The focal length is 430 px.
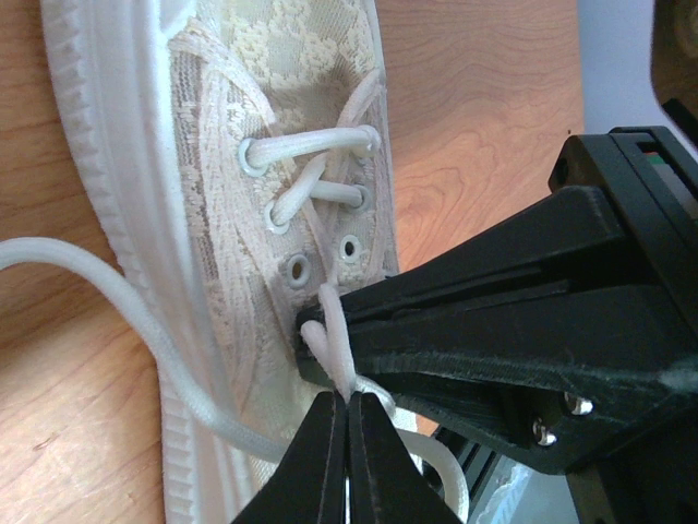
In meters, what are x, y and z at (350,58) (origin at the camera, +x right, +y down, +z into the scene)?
(0.002, -0.063, 0.131)

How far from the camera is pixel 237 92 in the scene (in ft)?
0.310

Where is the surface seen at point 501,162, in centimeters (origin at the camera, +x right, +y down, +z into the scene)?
(12.4, -8.1, 33.7)

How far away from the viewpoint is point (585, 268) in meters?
0.094

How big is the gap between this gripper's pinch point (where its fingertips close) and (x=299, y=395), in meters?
0.020

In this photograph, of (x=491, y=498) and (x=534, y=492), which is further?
(x=534, y=492)

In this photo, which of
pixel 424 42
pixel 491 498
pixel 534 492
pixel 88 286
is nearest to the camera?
pixel 88 286

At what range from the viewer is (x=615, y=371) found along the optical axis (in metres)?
0.073

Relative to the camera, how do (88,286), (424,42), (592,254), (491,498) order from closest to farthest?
1. (592,254)
2. (88,286)
3. (424,42)
4. (491,498)

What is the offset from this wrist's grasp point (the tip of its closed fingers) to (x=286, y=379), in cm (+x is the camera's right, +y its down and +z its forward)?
(-1.5, -0.6, 1.1)

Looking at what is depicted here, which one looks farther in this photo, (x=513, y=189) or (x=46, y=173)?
(x=513, y=189)

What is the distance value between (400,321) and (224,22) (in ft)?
0.269

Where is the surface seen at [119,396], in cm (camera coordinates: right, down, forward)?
(-6.7, 3.9, 12.6)

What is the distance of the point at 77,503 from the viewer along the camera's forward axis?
11.8 cm

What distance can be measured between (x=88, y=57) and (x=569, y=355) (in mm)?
116

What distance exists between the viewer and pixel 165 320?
10.3 cm

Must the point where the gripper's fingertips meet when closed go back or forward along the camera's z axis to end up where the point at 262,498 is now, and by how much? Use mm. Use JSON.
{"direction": "back", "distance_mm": 40}

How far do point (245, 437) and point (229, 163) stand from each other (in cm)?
6.2

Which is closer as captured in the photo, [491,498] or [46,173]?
[46,173]

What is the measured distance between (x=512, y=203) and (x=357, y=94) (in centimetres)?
26.7

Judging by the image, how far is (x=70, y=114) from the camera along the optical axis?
0.101 metres

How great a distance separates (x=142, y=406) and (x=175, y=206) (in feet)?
0.244

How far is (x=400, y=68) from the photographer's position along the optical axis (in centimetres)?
22.8

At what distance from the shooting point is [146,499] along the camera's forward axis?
0.133 meters

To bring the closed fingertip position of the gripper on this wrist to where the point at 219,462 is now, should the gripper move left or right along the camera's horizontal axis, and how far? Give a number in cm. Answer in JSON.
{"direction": "left", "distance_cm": 3.5}

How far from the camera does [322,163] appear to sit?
11.8 centimetres

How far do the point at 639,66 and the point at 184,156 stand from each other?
2.045 ft
